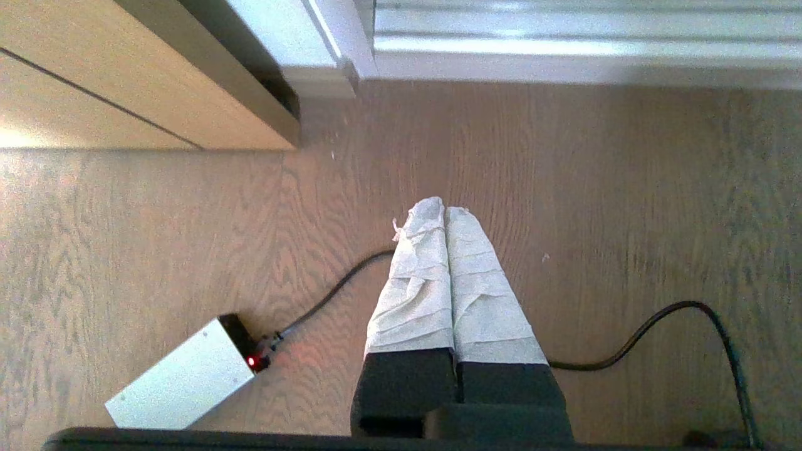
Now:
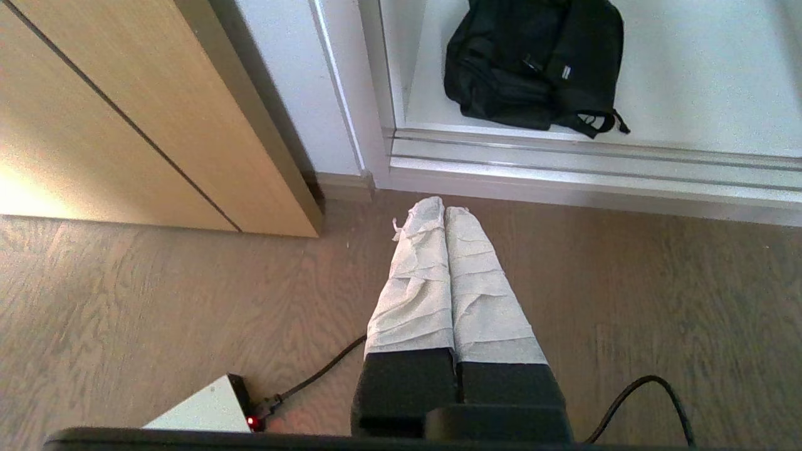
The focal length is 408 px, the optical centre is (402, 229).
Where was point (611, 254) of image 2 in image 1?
[653, 144]
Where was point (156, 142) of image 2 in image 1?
[30, 61]
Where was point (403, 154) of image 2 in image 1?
[390, 30]
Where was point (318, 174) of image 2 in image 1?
[284, 69]
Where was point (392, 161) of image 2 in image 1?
[376, 43]
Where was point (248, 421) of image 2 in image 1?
[249, 362]
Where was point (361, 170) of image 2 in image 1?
[337, 60]
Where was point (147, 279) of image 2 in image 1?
[110, 213]
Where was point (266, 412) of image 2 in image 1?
[267, 350]
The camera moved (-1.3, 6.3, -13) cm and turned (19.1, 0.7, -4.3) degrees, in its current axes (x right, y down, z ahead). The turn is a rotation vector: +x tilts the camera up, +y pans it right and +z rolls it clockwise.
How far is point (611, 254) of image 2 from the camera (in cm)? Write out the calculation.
Match in image 1: (653, 144)
Lens distortion: small
Without the rotation = (653, 144) rotated by (-19.1, -0.7, 4.3) degrees = (645, 300)
Disparity in y = 300 - 254 = 46 px
Pixels from centre = 300 - 229 = 71 px
Depth = (focal length · move down - pixels from centre · move ahead) / disparity = (408 · 6.3 - 71 · (-13)) / 46 = (2570.4 - (-923)) / 46 = 3493.4 / 46 = 75.9 cm
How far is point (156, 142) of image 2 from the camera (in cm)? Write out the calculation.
Match in image 1: (30, 61)
Lens distortion: small
Without the rotation = (30, 61) rotated by (-19.1, -0.7, 4.3) degrees = (60, 180)
Disparity in x = 60 - 156 = -96 px
Pixels from centre = 60 - 402 = -342 px
Depth = (focal length · move right - pixels from centre · move ahead) / disparity = (408 · (-1.3) - (-342) · (-13)) / (-96) = (-530.4 - 4446) / (-96) = -4976.4 / (-96) = 51.8 cm
